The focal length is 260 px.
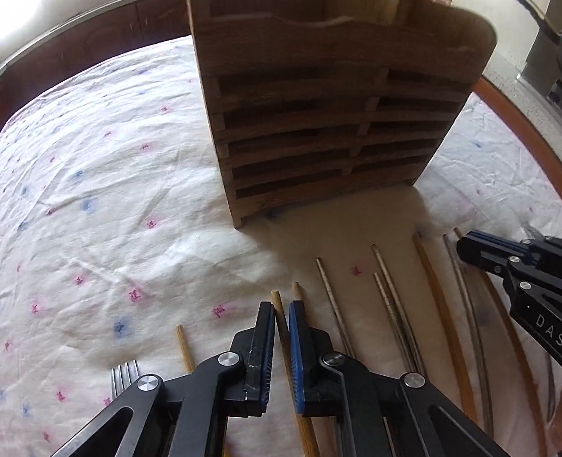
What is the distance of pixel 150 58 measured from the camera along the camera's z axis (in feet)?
0.958

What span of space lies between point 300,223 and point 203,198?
0.225 ft

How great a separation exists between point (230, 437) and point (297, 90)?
0.165 m

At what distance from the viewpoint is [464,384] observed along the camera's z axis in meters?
0.118

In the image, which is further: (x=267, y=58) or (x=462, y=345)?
(x=462, y=345)

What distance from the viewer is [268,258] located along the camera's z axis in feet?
0.503

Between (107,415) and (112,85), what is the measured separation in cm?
37.1

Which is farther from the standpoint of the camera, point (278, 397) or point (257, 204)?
point (257, 204)

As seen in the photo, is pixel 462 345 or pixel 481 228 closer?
pixel 462 345

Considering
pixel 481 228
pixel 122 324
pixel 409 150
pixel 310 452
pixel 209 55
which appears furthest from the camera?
pixel 481 228

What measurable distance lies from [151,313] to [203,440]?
4.14 inches

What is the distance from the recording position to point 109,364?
11.4 cm

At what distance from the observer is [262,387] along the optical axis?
7.1 centimetres

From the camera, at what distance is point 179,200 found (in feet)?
0.565

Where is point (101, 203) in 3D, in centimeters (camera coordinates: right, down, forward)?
(-13.7, -2.1, 16.8)

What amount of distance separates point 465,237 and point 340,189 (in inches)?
4.11

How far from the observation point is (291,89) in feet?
0.307

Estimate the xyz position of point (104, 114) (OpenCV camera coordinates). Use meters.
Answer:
(-0.196, -0.131, 0.227)

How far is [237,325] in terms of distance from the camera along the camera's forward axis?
0.440ft

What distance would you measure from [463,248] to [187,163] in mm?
219

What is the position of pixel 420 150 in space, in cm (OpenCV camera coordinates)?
(9.7, -5.5, 15.9)

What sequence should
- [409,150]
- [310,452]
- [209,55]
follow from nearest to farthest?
[209,55], [310,452], [409,150]

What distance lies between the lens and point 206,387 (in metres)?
0.064
